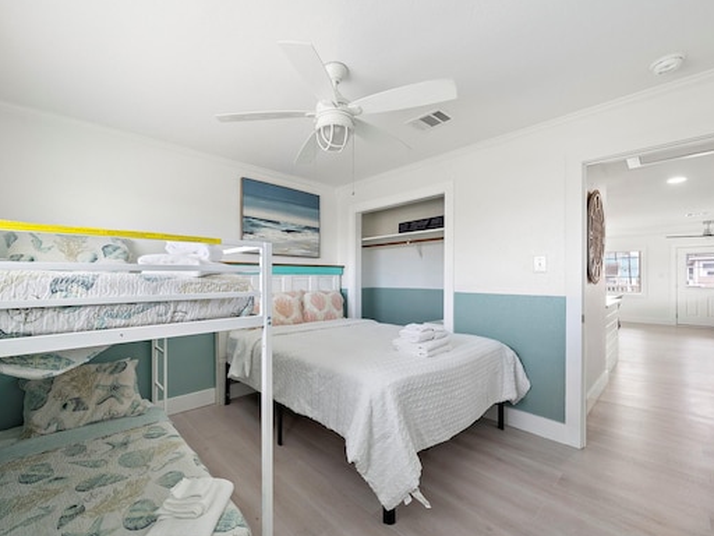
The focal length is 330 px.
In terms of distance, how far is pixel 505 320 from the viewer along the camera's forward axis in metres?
2.81

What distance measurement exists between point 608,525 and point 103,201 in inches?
147

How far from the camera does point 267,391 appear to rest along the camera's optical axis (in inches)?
51.1

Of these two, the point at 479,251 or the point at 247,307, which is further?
the point at 479,251

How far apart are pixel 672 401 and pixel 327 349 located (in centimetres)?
340

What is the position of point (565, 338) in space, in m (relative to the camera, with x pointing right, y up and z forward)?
(1.50, -0.51, 2.53)

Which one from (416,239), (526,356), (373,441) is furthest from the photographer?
(416,239)

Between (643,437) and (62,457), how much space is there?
3.69 m

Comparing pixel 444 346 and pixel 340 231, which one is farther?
pixel 340 231

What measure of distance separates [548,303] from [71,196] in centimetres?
368

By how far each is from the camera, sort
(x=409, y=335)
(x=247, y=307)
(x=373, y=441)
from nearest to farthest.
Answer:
1. (x=247, y=307)
2. (x=373, y=441)
3. (x=409, y=335)

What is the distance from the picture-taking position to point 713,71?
6.55 feet

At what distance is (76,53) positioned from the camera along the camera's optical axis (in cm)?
161

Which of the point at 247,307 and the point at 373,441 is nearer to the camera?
the point at 247,307

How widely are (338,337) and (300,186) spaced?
6.37 feet

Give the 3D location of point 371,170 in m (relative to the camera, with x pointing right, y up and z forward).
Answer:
(0.14, 1.07, 3.65)

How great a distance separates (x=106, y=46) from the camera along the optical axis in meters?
1.57

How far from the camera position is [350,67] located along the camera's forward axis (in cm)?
180

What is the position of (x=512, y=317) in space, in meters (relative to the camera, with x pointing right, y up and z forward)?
(1.24, -0.40, 2.78)

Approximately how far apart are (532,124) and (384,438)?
250 cm

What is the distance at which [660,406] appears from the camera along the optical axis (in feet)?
10.4

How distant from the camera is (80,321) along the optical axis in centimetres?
91

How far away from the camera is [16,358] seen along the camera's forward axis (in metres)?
1.06
